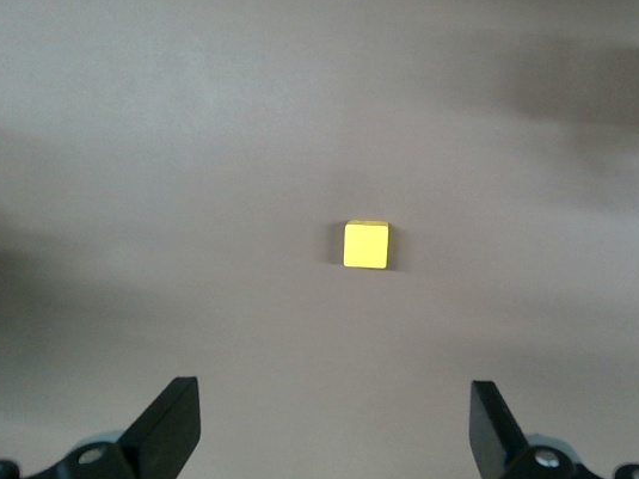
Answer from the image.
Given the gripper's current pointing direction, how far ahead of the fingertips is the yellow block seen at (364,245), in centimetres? approx. 37.2 centimetres
